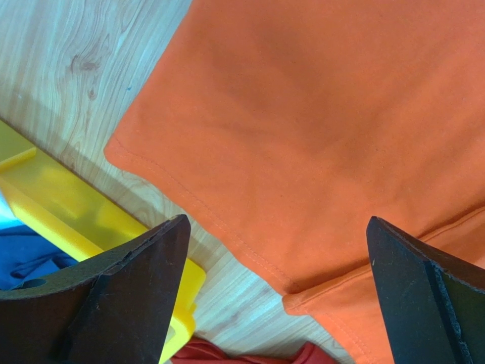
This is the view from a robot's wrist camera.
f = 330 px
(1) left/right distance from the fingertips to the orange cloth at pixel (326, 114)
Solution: right 1.1 in
